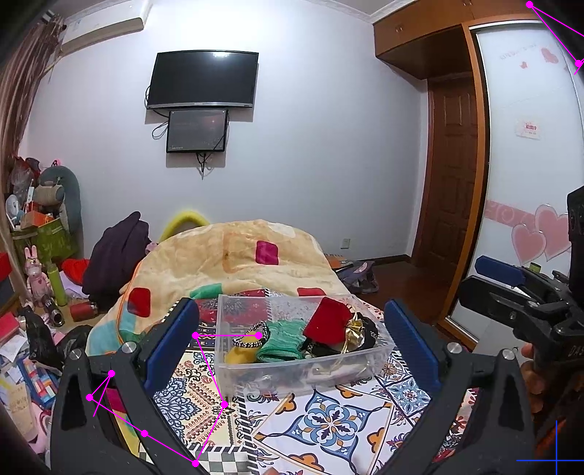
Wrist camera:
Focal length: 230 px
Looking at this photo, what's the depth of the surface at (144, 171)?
124.3 centimetres
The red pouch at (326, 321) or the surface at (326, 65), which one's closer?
the red pouch at (326, 321)
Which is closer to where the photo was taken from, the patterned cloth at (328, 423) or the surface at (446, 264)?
the patterned cloth at (328, 423)
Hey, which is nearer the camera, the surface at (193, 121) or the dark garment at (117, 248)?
the dark garment at (117, 248)
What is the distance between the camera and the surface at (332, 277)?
81.8 centimetres
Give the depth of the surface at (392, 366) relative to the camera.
31.5 centimetres
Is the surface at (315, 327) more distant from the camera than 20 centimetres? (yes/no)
yes
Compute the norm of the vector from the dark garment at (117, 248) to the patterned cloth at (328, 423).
83.8 centimetres
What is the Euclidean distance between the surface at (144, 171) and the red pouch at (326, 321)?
151.5 centimetres
